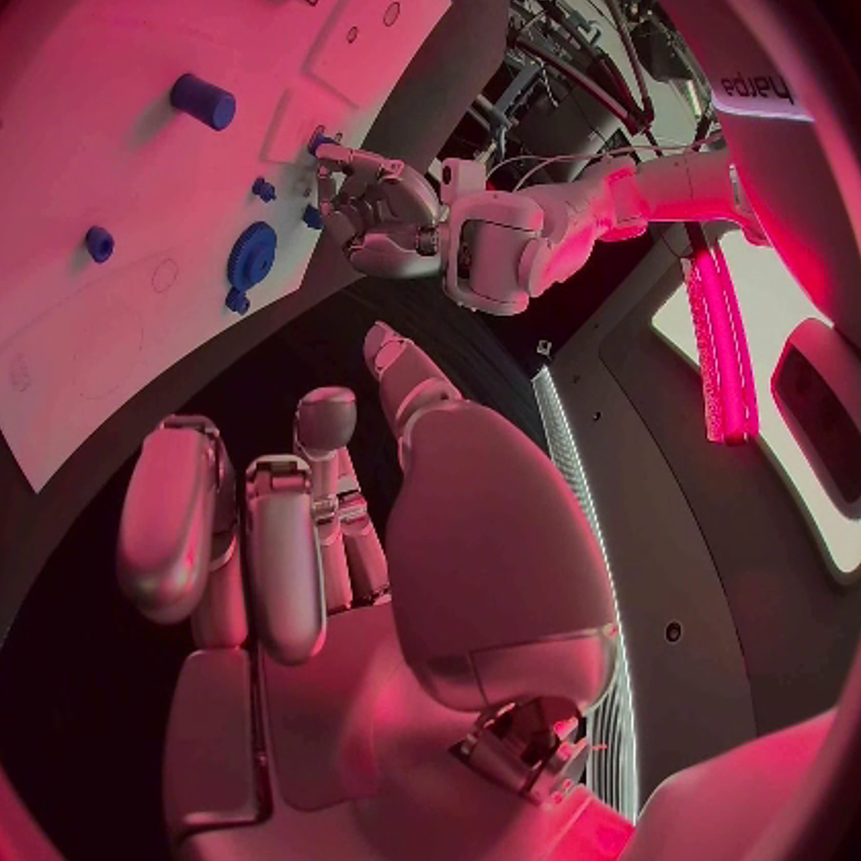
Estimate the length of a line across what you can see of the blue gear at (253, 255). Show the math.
Actual span ≈ 5.7 cm
Edges: (237, 288), (268, 225)
Span in pixels = √((268 - 237)² + (288 - 225)²) = 70 px
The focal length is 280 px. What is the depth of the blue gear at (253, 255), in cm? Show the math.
Depth = focal length · actual span / span in pixels = 280 · 5.7 / 70 = 22.8 cm
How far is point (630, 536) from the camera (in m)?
1.23
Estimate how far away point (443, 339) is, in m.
1.82
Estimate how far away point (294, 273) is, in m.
0.35
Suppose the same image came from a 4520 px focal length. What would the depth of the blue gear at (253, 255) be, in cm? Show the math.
Depth = focal length · actual span / span in pixels = 4520 · 5.7 / 70 = 368.1 cm
